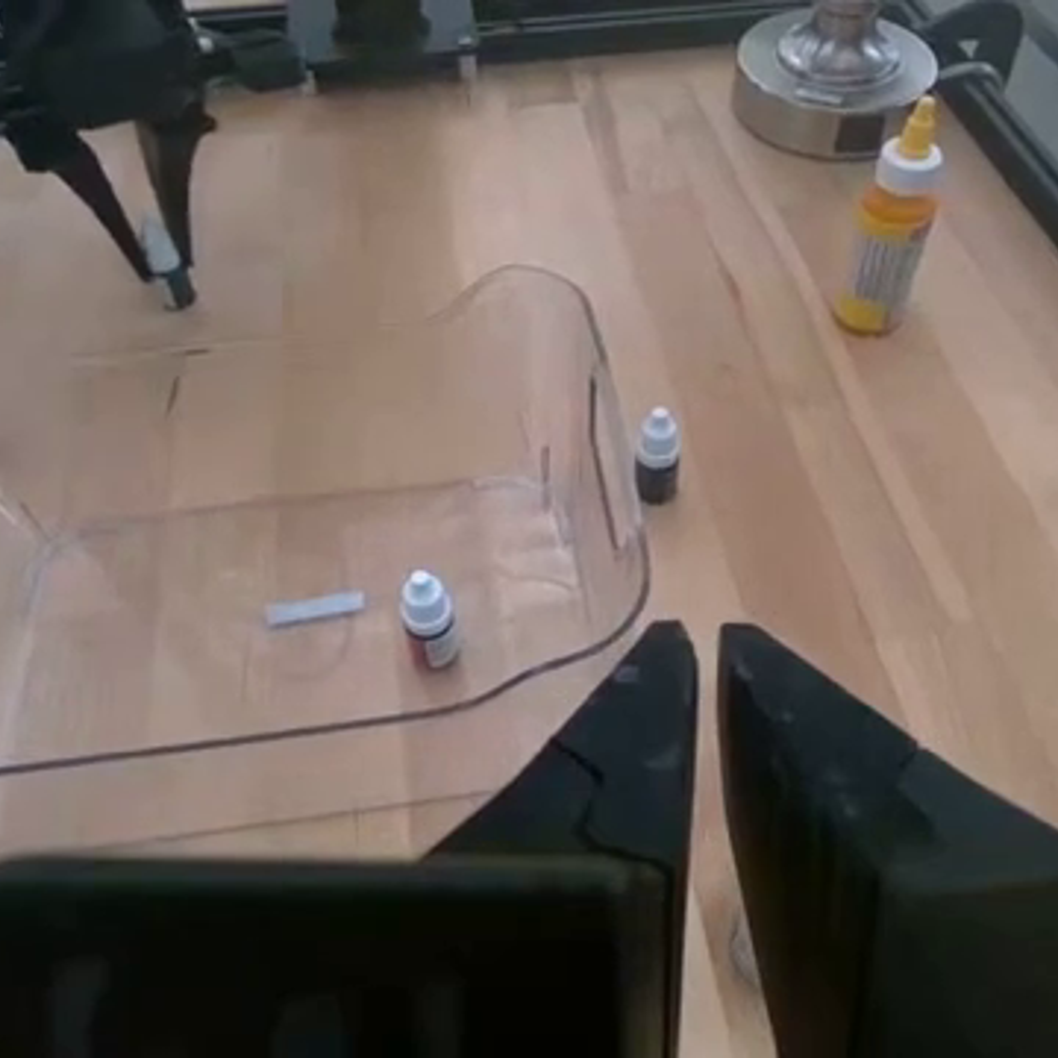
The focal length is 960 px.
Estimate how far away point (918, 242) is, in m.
0.447
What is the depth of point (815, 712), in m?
0.082
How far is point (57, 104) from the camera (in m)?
0.403
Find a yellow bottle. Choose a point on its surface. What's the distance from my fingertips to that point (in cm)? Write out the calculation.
Where the fingertips would meet: pixel (703, 692), depth ≈ 10.9 cm
Yellow bottle: pixel (900, 195), depth ≈ 42.7 cm
Forward = object depth - fingertip depth = 42.7 - 10.9 = 31.8 cm
Right of the fingertips ≈ 12.0 cm
Down from the fingertips ≈ -16.9 cm
Distance = √(forward² + right² + down²) = √(31.8² + 12.0² + (-16.9)²) = 38.0 cm
